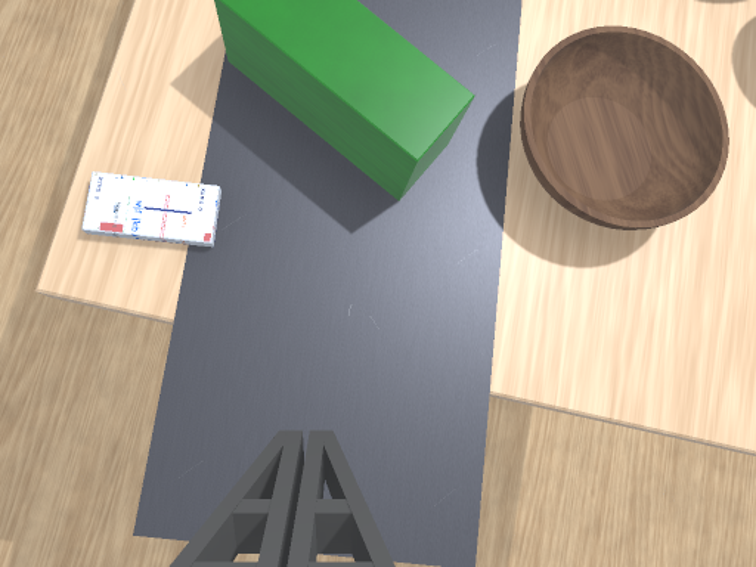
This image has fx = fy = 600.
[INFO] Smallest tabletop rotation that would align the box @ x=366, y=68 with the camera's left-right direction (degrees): 39
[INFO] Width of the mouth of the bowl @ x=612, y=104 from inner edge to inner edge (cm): 13.9
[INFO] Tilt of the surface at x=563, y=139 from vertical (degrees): 90
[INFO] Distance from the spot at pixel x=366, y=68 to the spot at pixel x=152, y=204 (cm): 16.8
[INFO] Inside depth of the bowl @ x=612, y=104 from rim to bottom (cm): 4.1
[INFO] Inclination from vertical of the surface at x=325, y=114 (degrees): 0
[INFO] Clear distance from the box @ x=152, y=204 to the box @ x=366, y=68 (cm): 7.7
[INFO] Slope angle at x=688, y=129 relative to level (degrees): 53
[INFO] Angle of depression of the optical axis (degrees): 77
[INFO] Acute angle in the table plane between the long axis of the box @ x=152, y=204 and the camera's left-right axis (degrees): 5
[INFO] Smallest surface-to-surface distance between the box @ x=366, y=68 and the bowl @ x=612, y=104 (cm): 4.1
